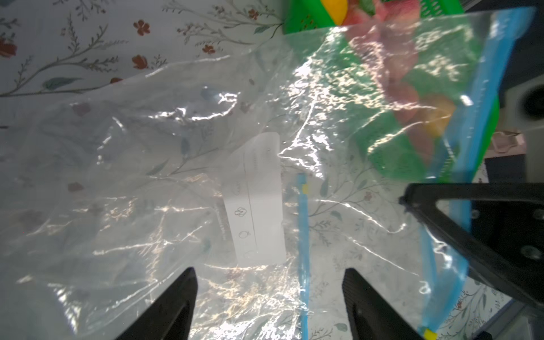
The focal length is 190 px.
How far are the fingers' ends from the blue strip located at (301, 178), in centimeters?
approx 19.1 centimeters
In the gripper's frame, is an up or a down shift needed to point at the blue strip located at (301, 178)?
down
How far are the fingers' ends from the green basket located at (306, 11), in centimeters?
approx 24.9 centimeters
